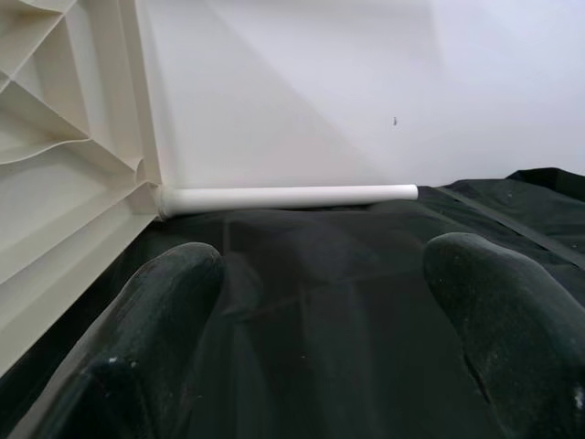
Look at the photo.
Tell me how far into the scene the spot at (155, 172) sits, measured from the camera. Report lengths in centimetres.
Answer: 49.8 centimetres
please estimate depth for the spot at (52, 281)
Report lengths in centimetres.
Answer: 28.7 centimetres
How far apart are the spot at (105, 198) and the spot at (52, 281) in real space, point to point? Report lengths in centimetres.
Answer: 10.1 centimetres
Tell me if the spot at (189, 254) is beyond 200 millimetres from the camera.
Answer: no
